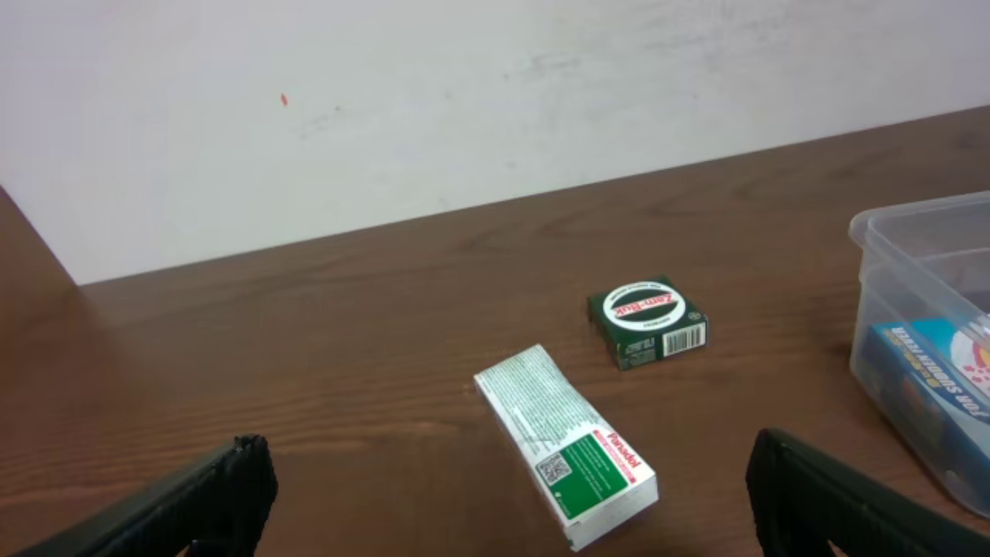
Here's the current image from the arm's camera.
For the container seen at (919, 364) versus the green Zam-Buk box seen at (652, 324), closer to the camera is the container.
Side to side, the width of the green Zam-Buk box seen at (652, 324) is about 65 millimeters.
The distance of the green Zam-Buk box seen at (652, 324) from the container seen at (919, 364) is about 139 millimeters.
